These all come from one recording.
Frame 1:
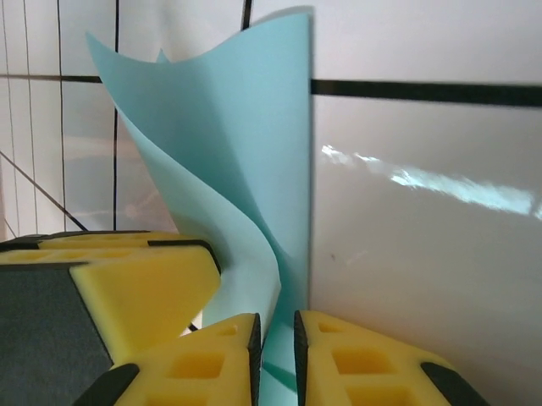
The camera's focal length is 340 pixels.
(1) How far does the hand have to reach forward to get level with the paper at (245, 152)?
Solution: about 37 mm
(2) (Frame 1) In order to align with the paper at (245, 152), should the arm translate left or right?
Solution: left
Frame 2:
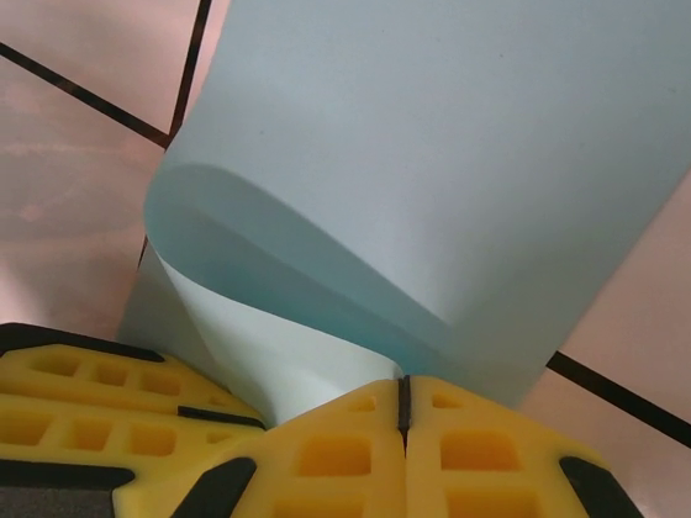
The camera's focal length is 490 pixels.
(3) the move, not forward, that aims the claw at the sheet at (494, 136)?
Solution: right 17 mm; up 46 mm
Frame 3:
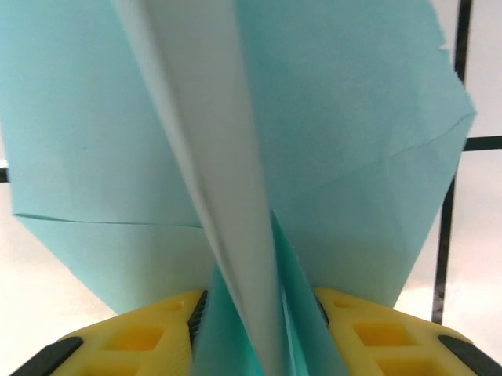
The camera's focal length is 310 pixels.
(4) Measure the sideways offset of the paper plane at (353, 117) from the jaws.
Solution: right 26 mm
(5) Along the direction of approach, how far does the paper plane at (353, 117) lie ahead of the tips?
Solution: about 17 mm
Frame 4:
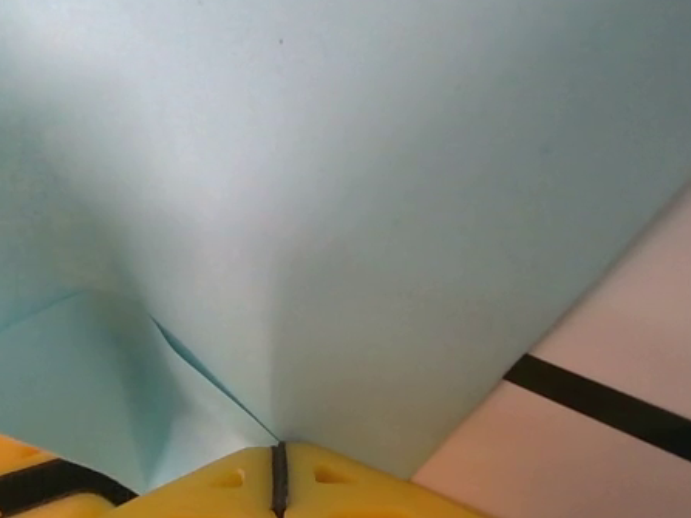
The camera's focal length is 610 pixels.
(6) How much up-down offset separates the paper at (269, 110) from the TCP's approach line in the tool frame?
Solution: up 56 mm
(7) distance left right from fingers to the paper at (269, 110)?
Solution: left 2 mm
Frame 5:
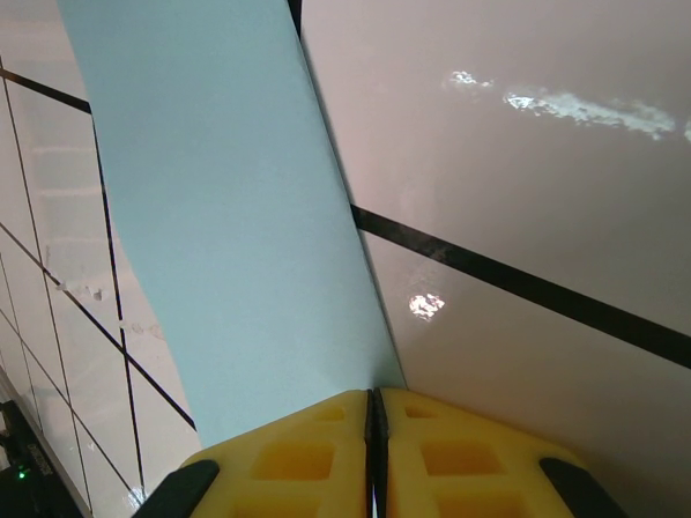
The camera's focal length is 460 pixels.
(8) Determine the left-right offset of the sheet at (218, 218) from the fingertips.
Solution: left 41 mm
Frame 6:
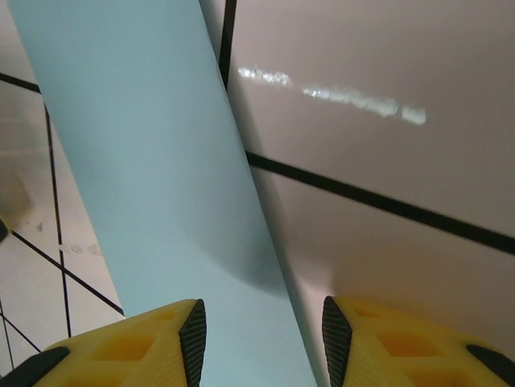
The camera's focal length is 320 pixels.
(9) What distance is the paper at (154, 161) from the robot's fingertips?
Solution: about 69 mm
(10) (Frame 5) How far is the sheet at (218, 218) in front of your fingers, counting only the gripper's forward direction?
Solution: about 40 mm
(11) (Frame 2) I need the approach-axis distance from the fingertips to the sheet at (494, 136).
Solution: about 23 mm
